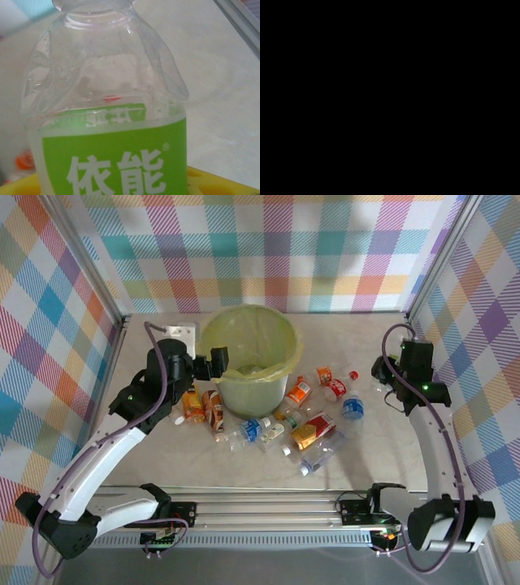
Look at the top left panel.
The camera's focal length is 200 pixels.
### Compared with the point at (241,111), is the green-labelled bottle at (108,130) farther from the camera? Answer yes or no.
No

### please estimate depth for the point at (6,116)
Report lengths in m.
I'd estimate 0.405 m.

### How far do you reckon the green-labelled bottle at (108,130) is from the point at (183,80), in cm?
Just about 30.3 cm.

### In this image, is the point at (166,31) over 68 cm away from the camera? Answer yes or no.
No

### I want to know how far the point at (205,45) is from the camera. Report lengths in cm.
35.3 cm or so.

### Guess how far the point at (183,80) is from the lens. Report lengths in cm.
Approximately 33.7 cm.

